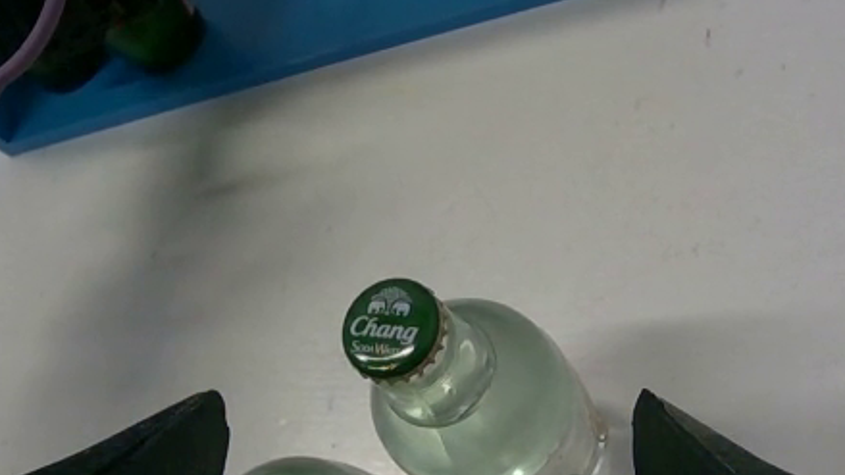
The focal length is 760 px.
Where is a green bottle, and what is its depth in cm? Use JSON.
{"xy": [486, 414], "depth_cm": 21.5}
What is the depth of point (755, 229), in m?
0.340
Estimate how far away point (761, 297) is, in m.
0.328
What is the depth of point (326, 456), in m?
0.373
